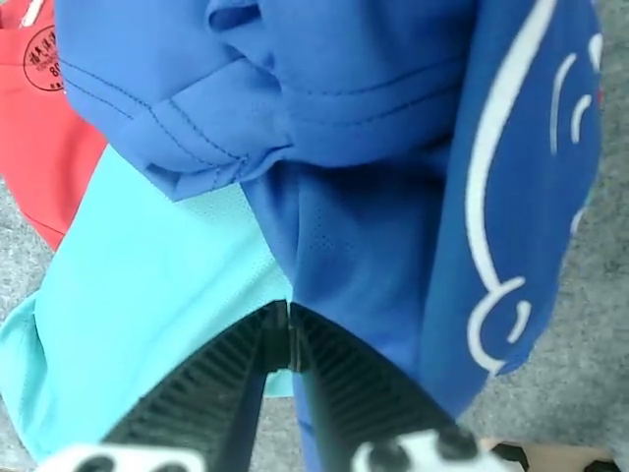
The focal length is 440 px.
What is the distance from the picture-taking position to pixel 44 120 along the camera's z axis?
189 millimetres

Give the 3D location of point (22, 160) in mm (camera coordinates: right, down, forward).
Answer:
(-128, -34, 196)

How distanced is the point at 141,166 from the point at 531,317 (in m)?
0.12

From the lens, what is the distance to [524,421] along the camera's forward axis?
0.780 ft

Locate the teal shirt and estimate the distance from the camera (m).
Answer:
[146, 314], 0.173 m

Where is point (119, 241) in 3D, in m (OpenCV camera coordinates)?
(-0.076, 0.002, 0.175)

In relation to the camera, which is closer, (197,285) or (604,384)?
(197,285)

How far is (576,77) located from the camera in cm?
9.6

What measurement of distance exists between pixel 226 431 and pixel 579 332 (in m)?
0.21

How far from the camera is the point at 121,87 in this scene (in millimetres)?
149

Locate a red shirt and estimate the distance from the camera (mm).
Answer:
[40, 147], 192 mm

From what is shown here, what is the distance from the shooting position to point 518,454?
0.25 meters

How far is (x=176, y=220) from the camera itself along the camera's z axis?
0.530 ft

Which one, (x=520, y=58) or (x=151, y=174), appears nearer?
(x=520, y=58)

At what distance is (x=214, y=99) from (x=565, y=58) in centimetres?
8.3

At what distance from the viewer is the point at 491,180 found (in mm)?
86

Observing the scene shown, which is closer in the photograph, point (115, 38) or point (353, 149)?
point (353, 149)

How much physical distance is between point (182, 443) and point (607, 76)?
211 mm

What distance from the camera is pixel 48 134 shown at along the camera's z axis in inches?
7.49

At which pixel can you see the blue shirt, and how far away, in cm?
(373,198), 12.8 cm
